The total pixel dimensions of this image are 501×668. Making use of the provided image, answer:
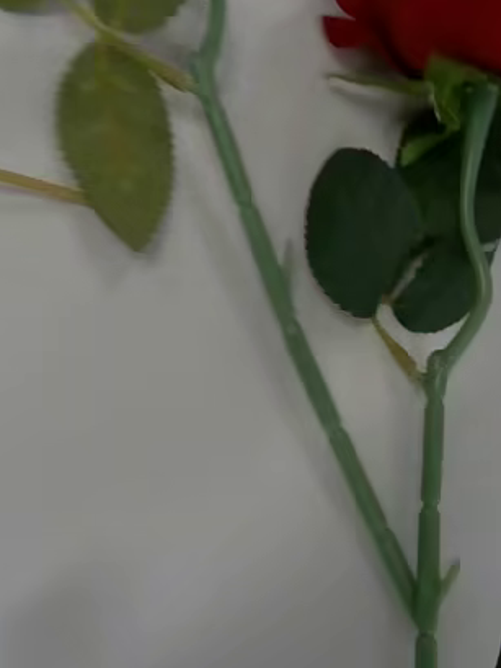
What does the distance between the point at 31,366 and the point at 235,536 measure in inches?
2.77

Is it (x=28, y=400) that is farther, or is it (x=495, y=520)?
(x=495, y=520)

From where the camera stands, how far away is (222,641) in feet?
0.556

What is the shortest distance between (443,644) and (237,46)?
188 millimetres

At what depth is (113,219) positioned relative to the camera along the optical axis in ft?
0.561

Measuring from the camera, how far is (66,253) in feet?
0.550

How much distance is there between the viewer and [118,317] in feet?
0.559

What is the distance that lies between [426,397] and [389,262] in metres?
0.045

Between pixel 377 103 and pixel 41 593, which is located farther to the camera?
pixel 377 103

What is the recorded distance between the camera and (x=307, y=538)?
0.181 m

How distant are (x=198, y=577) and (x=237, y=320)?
6.9cm

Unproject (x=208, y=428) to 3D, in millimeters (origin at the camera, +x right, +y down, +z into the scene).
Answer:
(-12, 26, 175)

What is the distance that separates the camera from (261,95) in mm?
194

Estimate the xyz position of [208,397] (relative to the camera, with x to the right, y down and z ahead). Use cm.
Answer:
(-1.2, 1.7, 17.6)

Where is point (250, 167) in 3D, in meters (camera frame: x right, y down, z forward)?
(0.000, -0.050, 0.190)

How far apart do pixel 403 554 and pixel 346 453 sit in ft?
0.112

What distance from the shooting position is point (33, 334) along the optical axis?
6.40 inches

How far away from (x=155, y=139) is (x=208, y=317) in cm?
5.2

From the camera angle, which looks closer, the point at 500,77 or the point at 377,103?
the point at 500,77

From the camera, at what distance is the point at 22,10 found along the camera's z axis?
0.560ft

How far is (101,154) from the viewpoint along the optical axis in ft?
0.565
